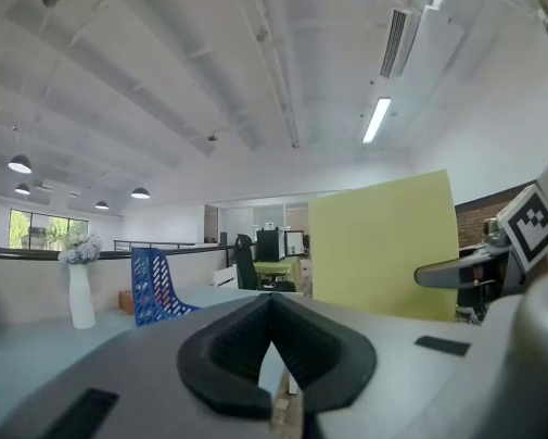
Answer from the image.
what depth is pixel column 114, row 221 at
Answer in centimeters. 495.8 cm
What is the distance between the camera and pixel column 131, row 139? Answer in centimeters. 297.8 cm
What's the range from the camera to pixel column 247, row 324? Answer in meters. 0.082 m
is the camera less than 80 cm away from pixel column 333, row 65 Nope
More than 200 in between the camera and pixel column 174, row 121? Nope
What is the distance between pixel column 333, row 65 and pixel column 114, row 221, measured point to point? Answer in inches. 324.8 in
